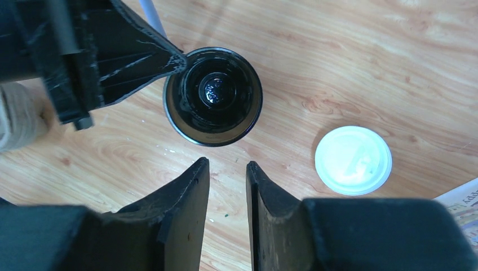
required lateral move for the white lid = right
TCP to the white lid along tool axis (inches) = 4.3
